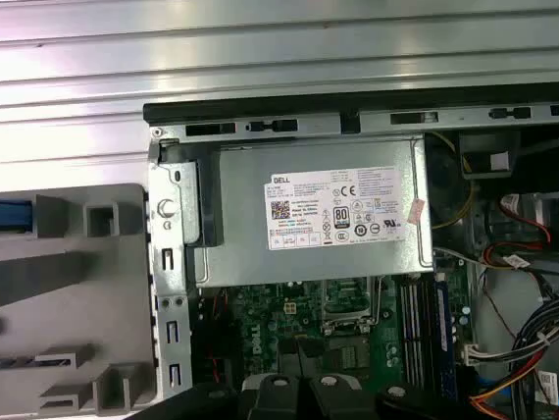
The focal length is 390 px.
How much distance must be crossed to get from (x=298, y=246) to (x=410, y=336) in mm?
201

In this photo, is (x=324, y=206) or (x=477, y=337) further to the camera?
(x=477, y=337)

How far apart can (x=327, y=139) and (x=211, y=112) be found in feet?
0.217

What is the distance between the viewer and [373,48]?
384 mm

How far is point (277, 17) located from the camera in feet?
1.252

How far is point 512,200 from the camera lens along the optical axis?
0.311 meters

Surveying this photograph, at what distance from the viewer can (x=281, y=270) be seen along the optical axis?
0.219m

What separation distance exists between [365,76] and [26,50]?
1.095 feet

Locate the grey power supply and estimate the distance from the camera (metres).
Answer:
(320, 213), 0.221 metres

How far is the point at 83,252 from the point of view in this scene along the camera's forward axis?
0.362 m

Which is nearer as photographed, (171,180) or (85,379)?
(171,180)

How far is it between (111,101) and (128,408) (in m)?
0.279

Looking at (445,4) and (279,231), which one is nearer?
(279,231)

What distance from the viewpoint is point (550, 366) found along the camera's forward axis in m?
0.385

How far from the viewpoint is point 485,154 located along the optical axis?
0.763 ft

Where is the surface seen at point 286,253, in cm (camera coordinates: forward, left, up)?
(22.0, -0.4, -2.5)

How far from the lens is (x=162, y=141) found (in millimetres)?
209

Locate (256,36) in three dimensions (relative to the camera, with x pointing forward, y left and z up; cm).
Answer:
(38.0, 2.3, 17.1)
